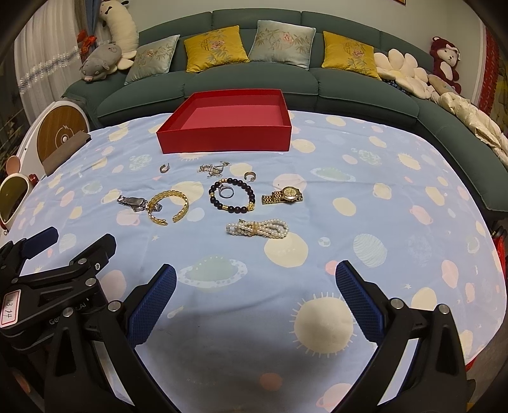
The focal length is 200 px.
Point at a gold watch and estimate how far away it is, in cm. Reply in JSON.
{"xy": [290, 194], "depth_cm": 25.0}
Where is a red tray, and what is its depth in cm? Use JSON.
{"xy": [238, 119], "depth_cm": 42.6}
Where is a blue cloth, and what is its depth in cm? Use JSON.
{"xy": [256, 328], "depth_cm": 15.3}
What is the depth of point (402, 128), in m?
0.876
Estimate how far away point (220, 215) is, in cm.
24.3
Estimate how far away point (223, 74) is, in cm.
87.5
